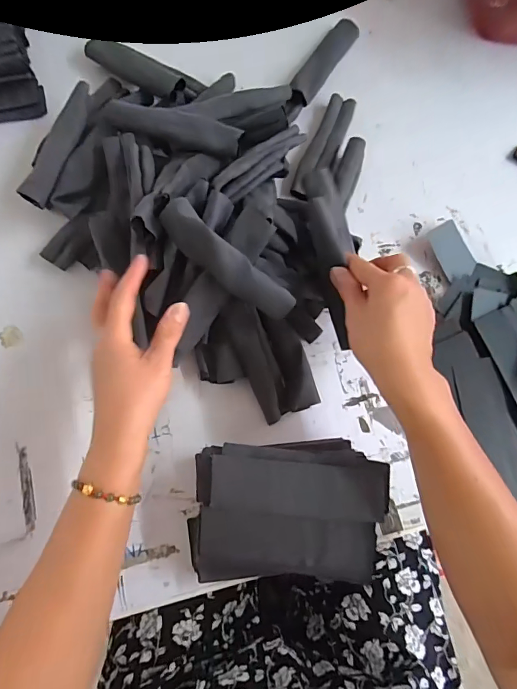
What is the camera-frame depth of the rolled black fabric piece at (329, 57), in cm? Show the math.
Edge pixels: (351, 20), (293, 99)
Actual size across the view: about 12.6 cm
Apparent size = sqrt((351 - 293)^2 + (99 - 20)^2) = 98 px
Focal length: about 420 px
Depth = focal length * actual size / apparent size = 420 * 12.6 / 98 = 54.0 cm
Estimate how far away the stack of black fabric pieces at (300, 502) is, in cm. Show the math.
Edge pixels: (188, 519), (383, 519)
Actual size across the view: about 18.1 cm
Apparent size = 383 - 188 = 195 px
Depth = focal length * actual size / apparent size = 420 * 18.1 / 195 = 39.0 cm
